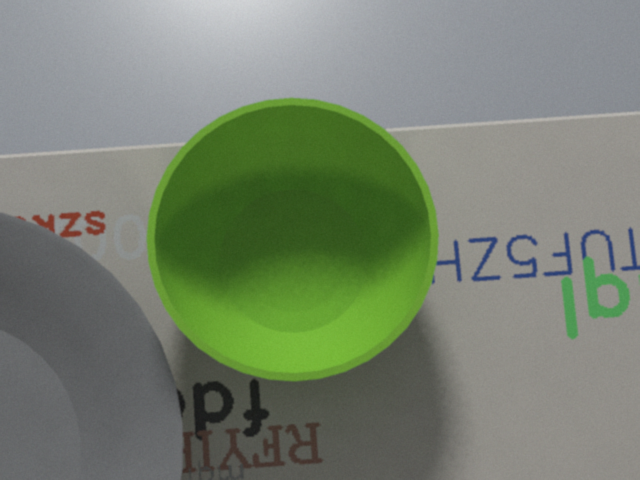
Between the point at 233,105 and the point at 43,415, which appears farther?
the point at 233,105

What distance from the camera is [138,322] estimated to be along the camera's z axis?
0.635m

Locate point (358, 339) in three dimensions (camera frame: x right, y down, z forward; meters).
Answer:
(0.015, 0.039, 0.640)

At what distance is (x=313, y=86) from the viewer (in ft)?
5.348

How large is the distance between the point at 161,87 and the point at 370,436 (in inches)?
40.20

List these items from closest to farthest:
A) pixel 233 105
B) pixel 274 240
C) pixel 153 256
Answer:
1. pixel 153 256
2. pixel 274 240
3. pixel 233 105

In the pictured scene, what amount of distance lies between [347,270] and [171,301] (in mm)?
80

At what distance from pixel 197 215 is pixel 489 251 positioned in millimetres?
120

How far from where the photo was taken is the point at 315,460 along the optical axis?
64.7cm

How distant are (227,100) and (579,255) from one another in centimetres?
98.8

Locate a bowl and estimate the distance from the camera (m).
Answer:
[292,239], 0.664 m

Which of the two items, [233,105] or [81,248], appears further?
[233,105]

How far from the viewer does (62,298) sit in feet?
2.121

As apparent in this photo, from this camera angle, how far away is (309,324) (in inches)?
25.80

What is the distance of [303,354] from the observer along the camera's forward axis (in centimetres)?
64.2

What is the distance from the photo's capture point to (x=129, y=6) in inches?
64.92

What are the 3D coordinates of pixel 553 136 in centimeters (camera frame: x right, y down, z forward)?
(9.7, -4.3, 68.0)

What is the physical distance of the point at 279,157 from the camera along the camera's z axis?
66.1 centimetres
